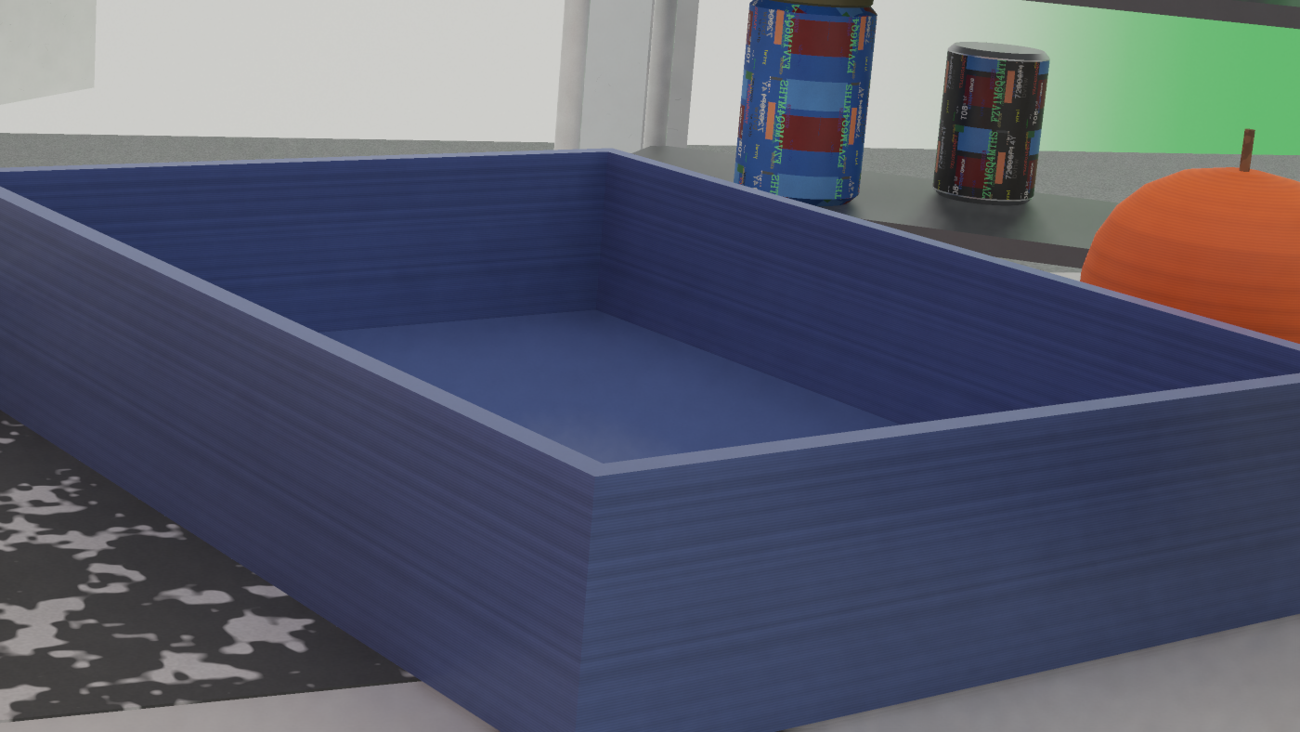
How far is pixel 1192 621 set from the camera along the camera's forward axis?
44.4 centimetres

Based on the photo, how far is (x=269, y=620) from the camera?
416 mm

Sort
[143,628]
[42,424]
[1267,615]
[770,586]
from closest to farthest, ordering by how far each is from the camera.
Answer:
1. [770,586]
2. [143,628]
3. [1267,615]
4. [42,424]

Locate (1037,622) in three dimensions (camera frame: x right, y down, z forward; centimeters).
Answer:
(6.8, 4.5, 41.7)

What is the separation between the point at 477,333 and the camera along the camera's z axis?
62.5 centimetres

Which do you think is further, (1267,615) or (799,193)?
(799,193)

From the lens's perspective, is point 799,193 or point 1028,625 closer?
point 1028,625

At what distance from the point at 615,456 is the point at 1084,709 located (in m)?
0.147

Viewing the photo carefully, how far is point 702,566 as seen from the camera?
1.202 ft

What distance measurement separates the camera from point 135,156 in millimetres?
4754

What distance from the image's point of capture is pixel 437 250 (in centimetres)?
62.8

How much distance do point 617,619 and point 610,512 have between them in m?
0.017

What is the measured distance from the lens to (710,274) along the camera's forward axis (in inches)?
24.50

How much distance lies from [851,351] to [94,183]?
18.5 centimetres

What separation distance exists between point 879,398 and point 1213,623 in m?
0.141

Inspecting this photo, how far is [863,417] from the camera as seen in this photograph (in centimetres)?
57.2

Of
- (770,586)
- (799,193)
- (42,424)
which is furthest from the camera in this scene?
(799,193)

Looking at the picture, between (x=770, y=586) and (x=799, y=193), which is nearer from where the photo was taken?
(x=770, y=586)

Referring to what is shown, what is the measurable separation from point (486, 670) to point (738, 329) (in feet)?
0.817

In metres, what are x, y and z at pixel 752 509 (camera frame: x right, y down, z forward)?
(0.016, 0.022, 0.370)

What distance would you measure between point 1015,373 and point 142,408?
19.4 cm

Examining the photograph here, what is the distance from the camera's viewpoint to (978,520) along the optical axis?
0.402 meters

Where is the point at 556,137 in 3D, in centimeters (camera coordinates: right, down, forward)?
(-6.5, -16.0, 167.3)
